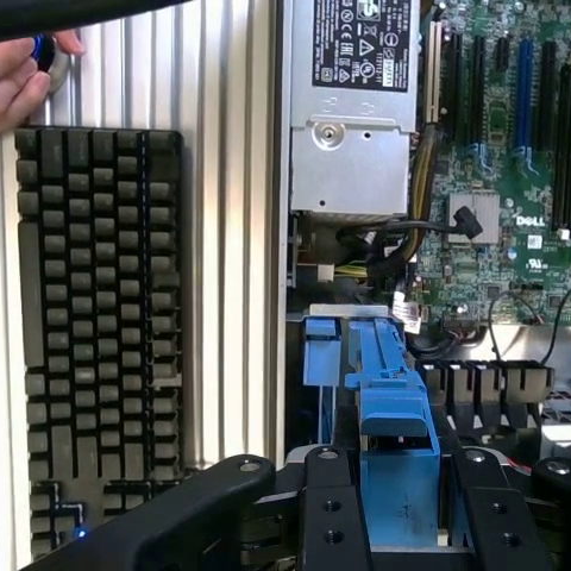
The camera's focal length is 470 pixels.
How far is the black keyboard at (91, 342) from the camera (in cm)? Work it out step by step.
Actual size ≈ 12.3 cm
Opposite edges: (23, 342), (179, 342)
Apparent size = 179 − 23 = 156 px
Depth = focal length × actual size ÷ apparent size = 470 × 12.3 ÷ 156 = 37.1 cm
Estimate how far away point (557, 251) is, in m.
0.422
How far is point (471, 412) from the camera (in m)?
0.344
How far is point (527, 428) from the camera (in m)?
0.346
